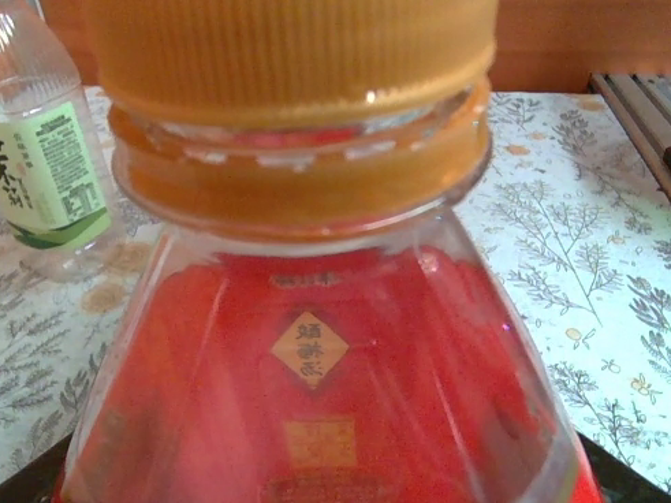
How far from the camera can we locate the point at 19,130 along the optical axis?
283mm

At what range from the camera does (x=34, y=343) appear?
0.307 meters

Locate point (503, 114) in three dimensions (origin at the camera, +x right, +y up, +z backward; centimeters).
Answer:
(17.3, 14.2, -55.1)

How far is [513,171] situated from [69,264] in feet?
1.153

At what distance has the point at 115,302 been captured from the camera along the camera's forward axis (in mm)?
334

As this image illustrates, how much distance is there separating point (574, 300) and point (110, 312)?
28.3cm

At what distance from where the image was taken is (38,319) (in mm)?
323

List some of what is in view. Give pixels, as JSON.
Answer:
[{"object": "clear bottle", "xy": [19, 85]}, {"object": "orange cap", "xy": [286, 17]}, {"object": "red bottle", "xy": [313, 427]}]

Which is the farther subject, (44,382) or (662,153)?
(662,153)

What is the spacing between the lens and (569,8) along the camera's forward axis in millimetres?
592

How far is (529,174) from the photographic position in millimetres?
448

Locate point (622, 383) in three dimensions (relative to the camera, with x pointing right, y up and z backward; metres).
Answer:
(0.144, -0.066, -0.273)

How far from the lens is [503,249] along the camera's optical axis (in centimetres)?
36.7

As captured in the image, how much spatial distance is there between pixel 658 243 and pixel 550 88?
0.343 m

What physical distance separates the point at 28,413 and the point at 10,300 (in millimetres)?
104

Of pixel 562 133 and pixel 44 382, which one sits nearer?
pixel 44 382

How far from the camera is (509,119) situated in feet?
1.776

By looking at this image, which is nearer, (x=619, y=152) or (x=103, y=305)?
(x=103, y=305)
